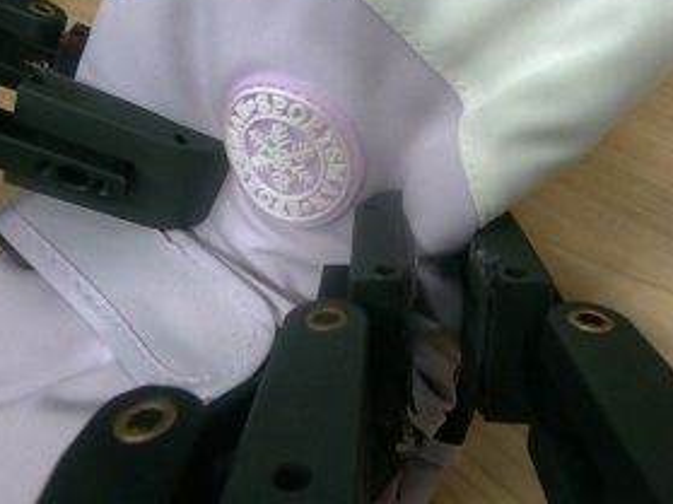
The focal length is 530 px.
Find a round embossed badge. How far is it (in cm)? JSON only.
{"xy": [293, 148], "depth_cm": 8.4}
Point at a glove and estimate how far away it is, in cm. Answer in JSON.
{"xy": [416, 61], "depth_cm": 7.7}
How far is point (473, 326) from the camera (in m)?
0.083
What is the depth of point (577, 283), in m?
0.138
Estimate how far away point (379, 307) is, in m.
0.073
